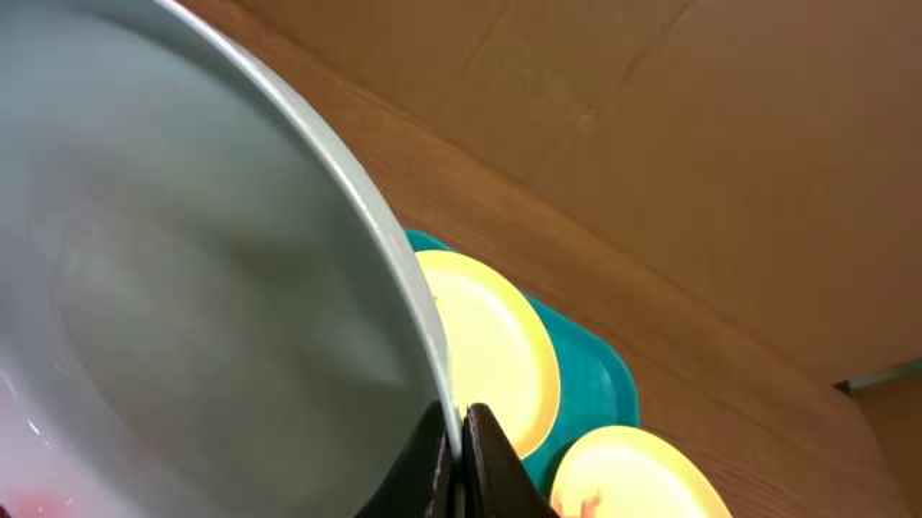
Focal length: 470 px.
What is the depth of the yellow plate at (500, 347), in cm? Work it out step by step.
Physical span: about 17.7 cm
Edge pixels: (473, 259), (525, 455)
Apparent span = sqrt((525 - 473)^2 + (455 - 259)^2) = 203 px
Distance from the camera = focal length * physical span / apparent span = 470 * 17.7 / 203 = 41.0 cm
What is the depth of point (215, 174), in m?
0.114
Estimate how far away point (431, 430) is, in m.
0.078
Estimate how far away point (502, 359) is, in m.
0.419
